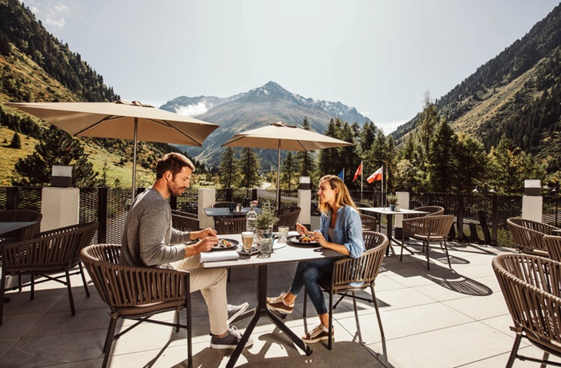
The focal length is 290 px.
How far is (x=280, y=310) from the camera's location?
2.92m

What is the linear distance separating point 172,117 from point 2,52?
105 meters

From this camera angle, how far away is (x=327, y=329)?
252 cm

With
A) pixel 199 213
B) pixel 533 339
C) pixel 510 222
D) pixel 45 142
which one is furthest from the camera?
pixel 45 142

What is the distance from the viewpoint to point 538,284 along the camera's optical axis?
6.88 feet

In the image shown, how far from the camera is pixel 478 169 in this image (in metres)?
34.7

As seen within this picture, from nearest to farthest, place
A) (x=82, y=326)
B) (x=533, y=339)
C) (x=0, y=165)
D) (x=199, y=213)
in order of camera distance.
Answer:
(x=533, y=339) → (x=82, y=326) → (x=199, y=213) → (x=0, y=165)

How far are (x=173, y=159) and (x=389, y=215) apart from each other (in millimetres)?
4861

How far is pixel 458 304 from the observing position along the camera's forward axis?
345cm

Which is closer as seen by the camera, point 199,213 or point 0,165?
point 199,213

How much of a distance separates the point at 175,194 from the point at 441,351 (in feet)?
8.42

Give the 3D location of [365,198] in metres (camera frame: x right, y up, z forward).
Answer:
(2.97, -0.52, 10.21)

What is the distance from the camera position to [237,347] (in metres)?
2.25

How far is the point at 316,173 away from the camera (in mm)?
49906

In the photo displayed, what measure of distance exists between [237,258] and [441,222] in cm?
405

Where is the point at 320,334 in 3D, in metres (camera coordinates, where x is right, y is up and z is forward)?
(0.34, -1.29, 2.49)

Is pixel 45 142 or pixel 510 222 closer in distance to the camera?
pixel 510 222

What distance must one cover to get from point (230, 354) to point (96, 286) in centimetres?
116

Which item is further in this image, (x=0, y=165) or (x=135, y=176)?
(x=0, y=165)

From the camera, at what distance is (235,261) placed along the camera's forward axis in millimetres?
2096

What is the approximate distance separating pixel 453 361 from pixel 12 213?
5.51m

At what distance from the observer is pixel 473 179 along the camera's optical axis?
34.6m

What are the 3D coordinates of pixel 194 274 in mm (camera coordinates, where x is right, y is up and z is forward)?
(-669, -706, 2254)
